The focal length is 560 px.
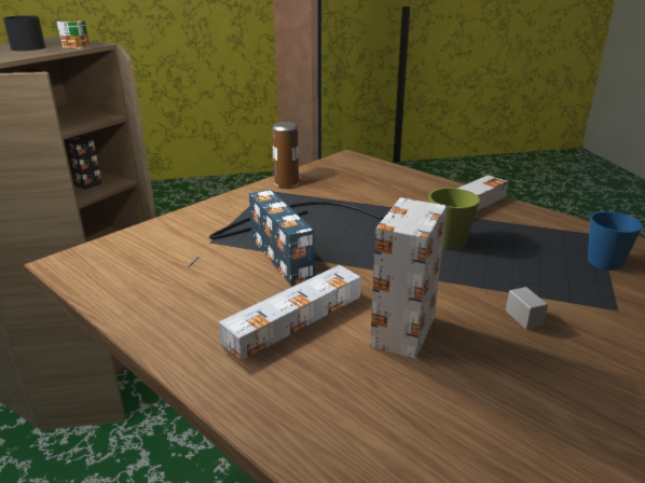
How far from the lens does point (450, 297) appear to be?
2.721 feet

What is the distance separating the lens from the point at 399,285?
667mm

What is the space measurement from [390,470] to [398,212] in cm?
29.3

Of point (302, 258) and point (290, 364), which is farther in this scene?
point (302, 258)

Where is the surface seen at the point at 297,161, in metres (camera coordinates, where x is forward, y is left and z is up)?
(1.179, 0.053, 0.170)

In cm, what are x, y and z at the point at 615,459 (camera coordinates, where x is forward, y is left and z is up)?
(56.7, -29.9, -22.3)

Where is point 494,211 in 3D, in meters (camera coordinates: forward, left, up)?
(1.093, -0.339, 0.058)

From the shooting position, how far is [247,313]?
0.732m

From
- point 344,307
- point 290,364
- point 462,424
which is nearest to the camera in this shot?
point 462,424

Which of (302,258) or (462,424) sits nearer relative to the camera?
(462,424)

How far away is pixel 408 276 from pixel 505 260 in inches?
13.26

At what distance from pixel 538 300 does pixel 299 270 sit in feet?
1.130

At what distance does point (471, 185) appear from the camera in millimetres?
1116

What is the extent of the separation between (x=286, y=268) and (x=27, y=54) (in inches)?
45.40

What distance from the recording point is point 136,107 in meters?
1.532

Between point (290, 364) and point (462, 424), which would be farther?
point (290, 364)

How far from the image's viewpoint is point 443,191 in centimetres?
97.5

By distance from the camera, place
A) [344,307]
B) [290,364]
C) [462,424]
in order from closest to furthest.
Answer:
[462,424] < [290,364] < [344,307]

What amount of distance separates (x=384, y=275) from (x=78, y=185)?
1.481 m

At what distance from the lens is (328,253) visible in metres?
0.945

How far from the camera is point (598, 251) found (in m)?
0.890

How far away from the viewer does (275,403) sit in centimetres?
63.8

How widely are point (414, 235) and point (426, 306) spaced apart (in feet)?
0.391
